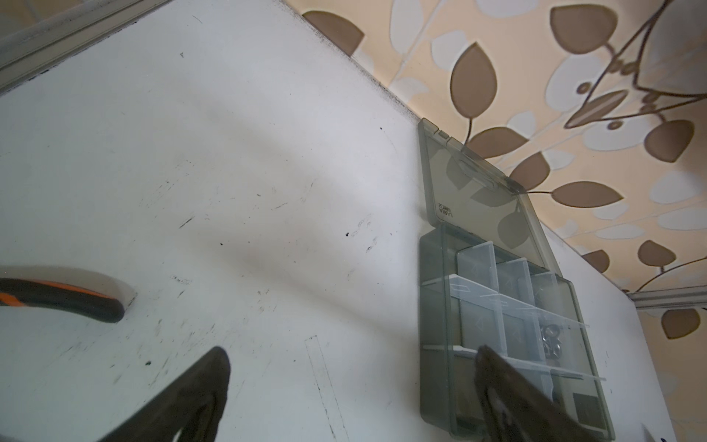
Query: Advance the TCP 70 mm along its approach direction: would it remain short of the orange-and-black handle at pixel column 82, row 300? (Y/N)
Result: N
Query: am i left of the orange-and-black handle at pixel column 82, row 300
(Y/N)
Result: N
